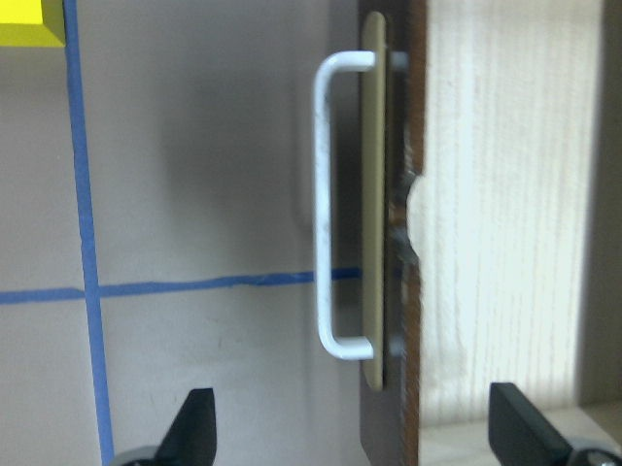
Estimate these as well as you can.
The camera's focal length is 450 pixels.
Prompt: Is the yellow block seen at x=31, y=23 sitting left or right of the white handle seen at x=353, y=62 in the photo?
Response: Left.

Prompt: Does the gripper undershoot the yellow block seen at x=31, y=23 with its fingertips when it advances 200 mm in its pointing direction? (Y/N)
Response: N.

